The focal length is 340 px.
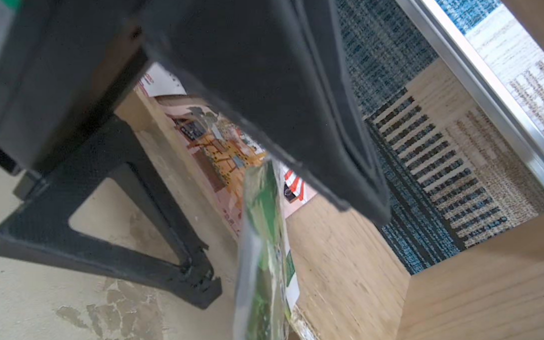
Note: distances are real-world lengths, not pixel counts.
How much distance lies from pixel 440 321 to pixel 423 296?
57 millimetres

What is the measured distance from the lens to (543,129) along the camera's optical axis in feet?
1.448

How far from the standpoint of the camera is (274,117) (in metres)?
0.071

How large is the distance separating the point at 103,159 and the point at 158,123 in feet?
0.380

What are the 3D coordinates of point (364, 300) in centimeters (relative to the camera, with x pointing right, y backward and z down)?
(7.9, -29.6, 10.7)

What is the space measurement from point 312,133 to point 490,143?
0.481m

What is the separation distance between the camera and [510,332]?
22.0cm

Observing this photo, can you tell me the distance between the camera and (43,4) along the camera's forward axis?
0.060 meters

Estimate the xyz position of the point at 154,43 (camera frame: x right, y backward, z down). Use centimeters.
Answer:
(-2.1, -6.0, -2.1)

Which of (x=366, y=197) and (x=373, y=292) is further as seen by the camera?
(x=373, y=292)

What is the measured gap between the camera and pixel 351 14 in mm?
512

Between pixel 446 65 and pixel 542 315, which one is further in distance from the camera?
pixel 446 65

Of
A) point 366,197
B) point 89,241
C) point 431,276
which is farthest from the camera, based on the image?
point 431,276

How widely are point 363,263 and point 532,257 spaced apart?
0.419 ft

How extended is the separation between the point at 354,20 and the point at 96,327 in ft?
1.632

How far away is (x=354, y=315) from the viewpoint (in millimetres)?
273

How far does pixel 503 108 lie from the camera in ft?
1.432

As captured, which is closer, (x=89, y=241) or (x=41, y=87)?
(x=41, y=87)

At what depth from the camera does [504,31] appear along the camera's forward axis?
436 mm

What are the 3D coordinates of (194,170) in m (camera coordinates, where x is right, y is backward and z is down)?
(-0.055, -0.231, 0.001)

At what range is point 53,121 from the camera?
0.244 feet

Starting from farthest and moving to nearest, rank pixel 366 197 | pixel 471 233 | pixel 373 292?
pixel 471 233 > pixel 373 292 > pixel 366 197
